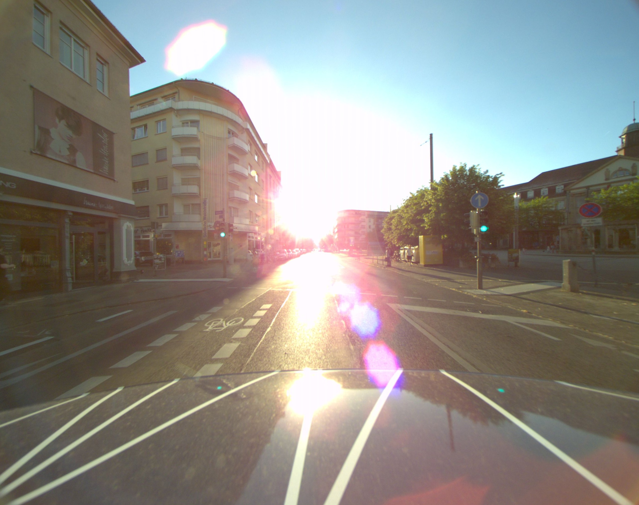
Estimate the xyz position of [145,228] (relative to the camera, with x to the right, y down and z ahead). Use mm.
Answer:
(-20167, -2746, 27570)

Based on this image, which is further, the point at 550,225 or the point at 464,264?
the point at 550,225

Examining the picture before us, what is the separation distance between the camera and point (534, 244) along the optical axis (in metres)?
56.9

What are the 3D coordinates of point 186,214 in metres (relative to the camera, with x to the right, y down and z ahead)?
(-15.17, -4.35, 27.05)

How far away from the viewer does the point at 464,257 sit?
55.5 feet

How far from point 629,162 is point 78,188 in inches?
4053

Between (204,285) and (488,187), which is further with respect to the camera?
(488,187)

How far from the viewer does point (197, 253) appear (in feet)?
91.1

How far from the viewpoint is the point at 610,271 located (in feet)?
47.6

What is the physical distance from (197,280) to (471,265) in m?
17.4

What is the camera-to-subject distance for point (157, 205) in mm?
26774

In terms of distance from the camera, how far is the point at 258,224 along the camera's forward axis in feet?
120

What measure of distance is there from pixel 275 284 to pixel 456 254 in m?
14.0

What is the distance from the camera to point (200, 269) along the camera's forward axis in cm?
1917

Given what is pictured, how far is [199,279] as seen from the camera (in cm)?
1373

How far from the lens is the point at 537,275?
13020mm

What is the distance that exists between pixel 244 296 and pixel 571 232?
143 feet

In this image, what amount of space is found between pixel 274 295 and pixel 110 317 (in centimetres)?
461

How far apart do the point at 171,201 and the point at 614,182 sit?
100 m

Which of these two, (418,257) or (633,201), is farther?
(633,201)

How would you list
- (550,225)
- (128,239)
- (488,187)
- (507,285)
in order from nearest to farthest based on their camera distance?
1. (507,285)
2. (128,239)
3. (488,187)
4. (550,225)

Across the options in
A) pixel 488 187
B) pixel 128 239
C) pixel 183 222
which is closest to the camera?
pixel 128 239

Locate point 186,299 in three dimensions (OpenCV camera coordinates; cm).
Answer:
(-479, 169, 863)
